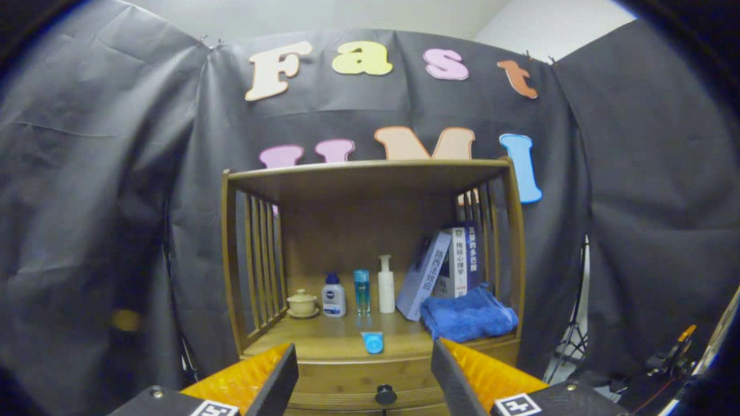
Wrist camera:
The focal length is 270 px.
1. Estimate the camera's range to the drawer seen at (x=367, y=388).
Maybe 0.374 metres.
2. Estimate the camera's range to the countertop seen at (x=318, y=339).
Maybe 0.483 metres.
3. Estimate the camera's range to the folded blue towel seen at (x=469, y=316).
Maybe 0.438 metres.
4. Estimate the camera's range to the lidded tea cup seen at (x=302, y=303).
Maybe 0.647 metres.
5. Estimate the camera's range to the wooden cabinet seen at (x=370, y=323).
Maybe 0.598 metres.
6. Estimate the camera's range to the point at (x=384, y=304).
Maybe 0.696 metres.
